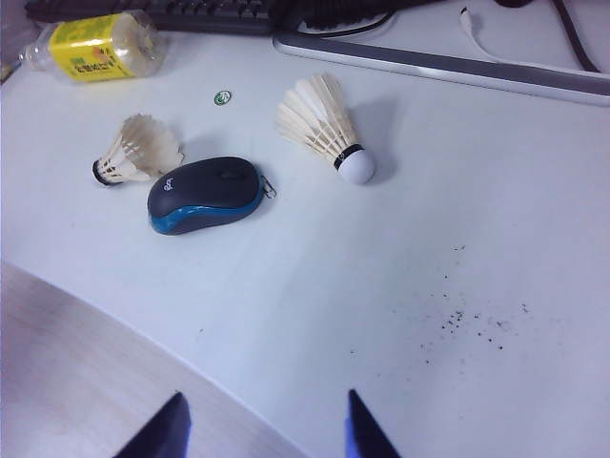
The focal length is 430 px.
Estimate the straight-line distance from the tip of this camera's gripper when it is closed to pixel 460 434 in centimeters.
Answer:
18.4

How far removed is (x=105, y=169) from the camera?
38.7 centimetres

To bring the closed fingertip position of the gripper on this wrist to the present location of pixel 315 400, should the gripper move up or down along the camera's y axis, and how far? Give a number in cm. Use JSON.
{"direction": "down", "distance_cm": 6.9}

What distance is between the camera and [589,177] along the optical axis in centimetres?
28.9

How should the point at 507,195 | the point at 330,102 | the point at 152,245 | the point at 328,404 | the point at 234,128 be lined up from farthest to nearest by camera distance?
1. the point at 234,128
2. the point at 152,245
3. the point at 330,102
4. the point at 507,195
5. the point at 328,404

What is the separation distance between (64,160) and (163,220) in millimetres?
194

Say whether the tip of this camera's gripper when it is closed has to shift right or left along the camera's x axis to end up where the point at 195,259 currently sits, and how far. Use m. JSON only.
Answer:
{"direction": "left", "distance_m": 0.083}

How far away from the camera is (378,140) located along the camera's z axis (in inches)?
13.99

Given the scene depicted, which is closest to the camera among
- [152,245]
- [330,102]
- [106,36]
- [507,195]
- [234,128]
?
[507,195]

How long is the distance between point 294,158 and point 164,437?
0.303 meters

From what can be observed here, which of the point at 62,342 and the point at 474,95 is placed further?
the point at 62,342

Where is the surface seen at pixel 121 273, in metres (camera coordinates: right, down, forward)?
(-0.156, 0.038, 0.359)

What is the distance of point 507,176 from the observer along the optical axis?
0.306 metres

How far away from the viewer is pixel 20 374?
40.7cm

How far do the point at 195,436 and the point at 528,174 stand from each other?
1.022 feet

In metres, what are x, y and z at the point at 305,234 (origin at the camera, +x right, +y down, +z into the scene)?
(-0.004, 0.005, 0.329)

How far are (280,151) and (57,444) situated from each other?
1.014ft

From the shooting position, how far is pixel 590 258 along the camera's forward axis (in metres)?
0.264

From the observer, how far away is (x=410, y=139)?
13.65 inches

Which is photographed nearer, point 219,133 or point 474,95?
point 474,95

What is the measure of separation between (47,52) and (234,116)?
0.246 metres

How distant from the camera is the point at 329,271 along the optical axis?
0.308 meters

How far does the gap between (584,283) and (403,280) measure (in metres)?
0.105

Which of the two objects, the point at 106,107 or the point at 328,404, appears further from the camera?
the point at 106,107

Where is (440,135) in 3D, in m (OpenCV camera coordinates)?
(0.102, -0.073, 0.341)

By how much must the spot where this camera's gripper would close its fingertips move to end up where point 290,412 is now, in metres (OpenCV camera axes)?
(-0.004, 0.077, 0.172)

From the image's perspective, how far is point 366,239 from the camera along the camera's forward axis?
312 mm
